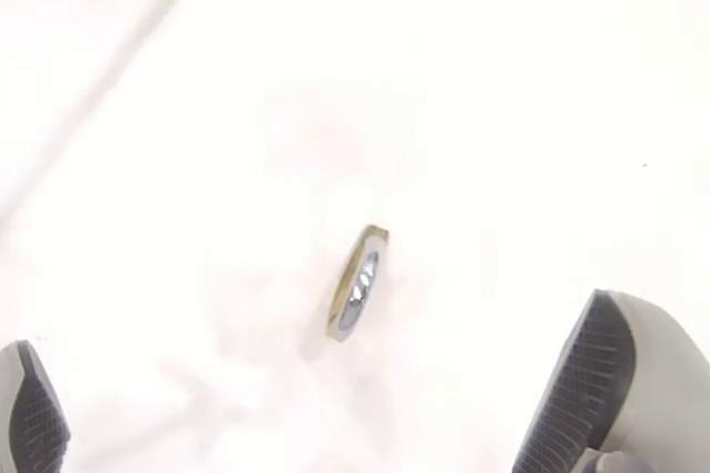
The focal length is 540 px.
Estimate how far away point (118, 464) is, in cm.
24.6
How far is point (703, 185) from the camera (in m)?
0.213
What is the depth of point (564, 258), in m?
0.220
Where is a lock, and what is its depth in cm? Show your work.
Location: (357, 282)
Edges: (333, 340), (378, 227)
Size in pixels = sqrt((378 - 333)^2 + (340 - 227)^2) = 122 px
Physical size: about 5.1 cm
Distance from the camera = focal length * physical size / size in pixels = 540 * 5.1 / 122 = 22.6 cm
